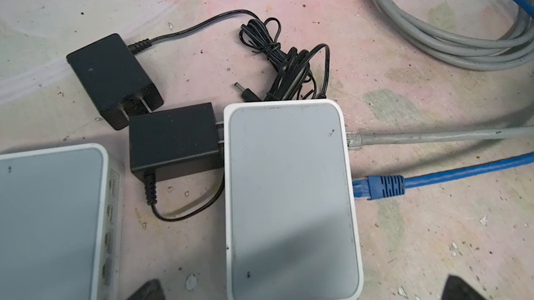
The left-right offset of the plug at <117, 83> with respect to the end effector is 11.4 centimeters left.
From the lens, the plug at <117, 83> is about 17.9 centimeters away.
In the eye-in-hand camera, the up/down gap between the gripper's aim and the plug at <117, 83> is 3.1 centimeters up.
